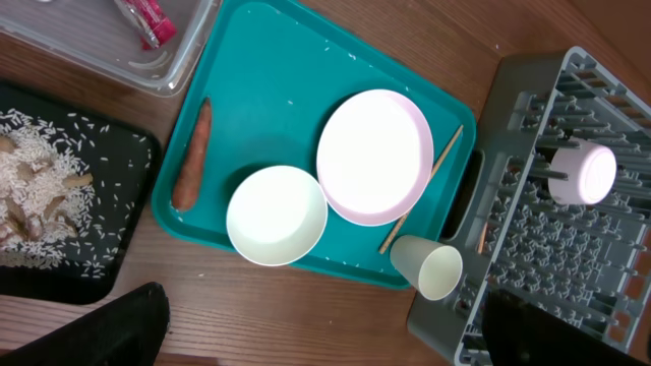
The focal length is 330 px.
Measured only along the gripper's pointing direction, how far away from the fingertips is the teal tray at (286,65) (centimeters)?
35 cm.

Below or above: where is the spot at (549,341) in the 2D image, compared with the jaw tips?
Below.

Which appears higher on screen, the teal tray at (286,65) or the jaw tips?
The teal tray at (286,65).

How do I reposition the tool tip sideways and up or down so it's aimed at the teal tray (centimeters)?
Left 5 cm, up 3 cm.

